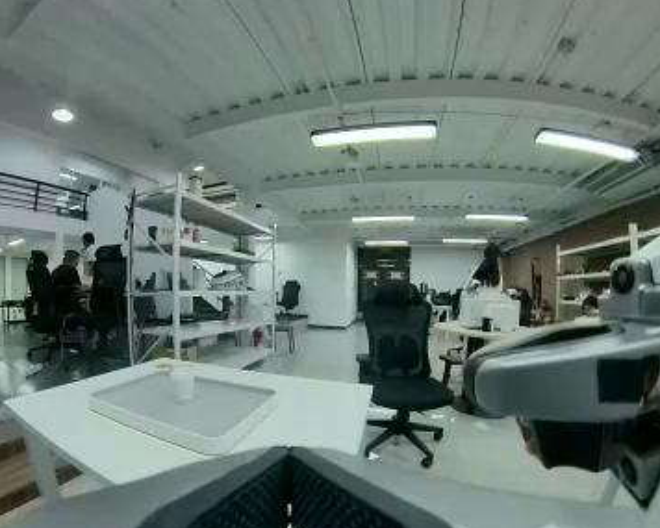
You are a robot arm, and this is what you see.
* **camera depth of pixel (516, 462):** 1.3m
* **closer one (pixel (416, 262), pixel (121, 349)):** pixel (121, 349)
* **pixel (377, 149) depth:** 3.3m
